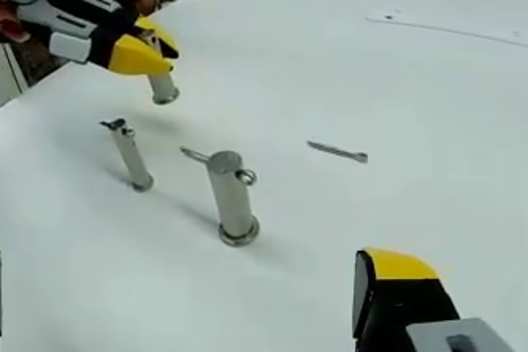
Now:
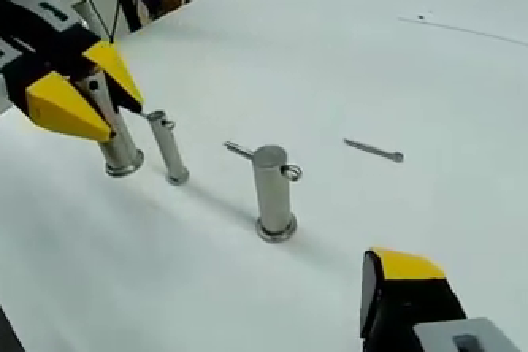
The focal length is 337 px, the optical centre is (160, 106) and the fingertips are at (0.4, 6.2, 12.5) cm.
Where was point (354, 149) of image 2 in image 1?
[316, 151]
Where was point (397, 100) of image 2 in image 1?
[361, 100]
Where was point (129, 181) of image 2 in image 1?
[95, 188]
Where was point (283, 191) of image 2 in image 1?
[240, 195]
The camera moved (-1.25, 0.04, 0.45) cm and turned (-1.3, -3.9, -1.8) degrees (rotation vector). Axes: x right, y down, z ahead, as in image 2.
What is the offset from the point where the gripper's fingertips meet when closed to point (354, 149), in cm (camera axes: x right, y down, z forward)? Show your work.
In image 1: (316, 151)
Lens distortion: too large to triangulate
Depth ~ 23.4 cm
Right of the camera ~ 15.3 cm
Down from the camera ~ 3.4 cm
Offset = (right, down, depth) - fingertips = (15.3, 3.4, 23.4) - (0.4, 6.2, 12.5) = (14.9, -2.8, 10.9) cm
Between the fingers? no
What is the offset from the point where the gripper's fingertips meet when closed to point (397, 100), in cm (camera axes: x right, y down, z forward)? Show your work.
In image 1: (361, 100)
Lens distortion: too large to triangulate
Depth ~ 26.2 cm
Right of the camera ~ 22.4 cm
Down from the camera ~ -0.6 cm
Offset = (right, down, depth) - fingertips = (22.4, -0.6, 26.2) - (0.4, 6.2, 12.5) = (22.0, -6.8, 13.7) cm
Between the fingers? no
